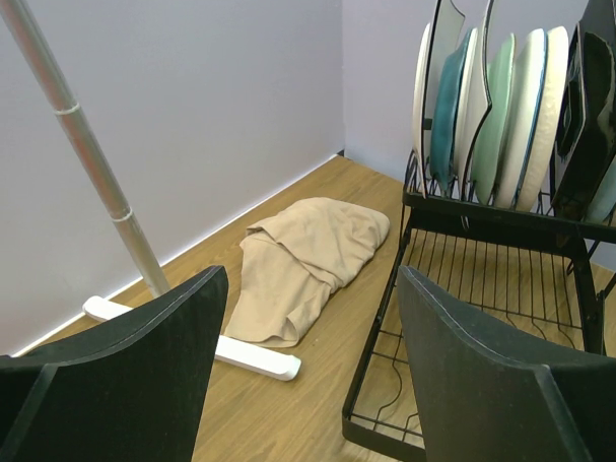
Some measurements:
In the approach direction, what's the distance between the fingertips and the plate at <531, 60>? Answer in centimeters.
I'd say 27.7cm.
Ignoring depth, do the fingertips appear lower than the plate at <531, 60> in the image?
Yes.
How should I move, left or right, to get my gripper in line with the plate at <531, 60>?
Should be right.
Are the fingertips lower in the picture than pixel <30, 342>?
No.
